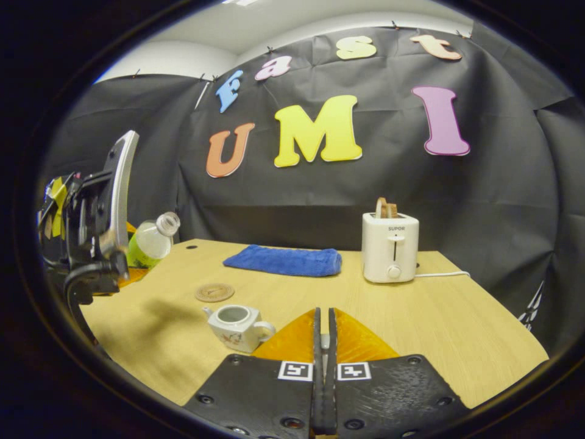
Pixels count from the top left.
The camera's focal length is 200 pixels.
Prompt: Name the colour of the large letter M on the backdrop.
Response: The large letter M is yellow.

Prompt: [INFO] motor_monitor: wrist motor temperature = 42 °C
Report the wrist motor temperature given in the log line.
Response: The wrist motor temperature is 42 °C.

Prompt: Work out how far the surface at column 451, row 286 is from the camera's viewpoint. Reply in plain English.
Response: Roughly 29 cm.

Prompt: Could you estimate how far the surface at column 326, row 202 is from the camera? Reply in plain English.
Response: I'd say 66 cm.

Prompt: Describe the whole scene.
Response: A wide-angle camera looks past a pair of gripper fingers at a light wooden table with a small teapot, a round coaster-like disc, a folded cloth and a toaster on it. At the left, a dark mechanical device is near a clear bottle with green contents. Black sheeting hangs behind the table, decorated with colourful letters.

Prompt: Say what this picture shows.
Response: A gripper's view of a wooden table holding a toaster, a folded cloth and a small teapot, with colourful letters on a black backdrop behind it.

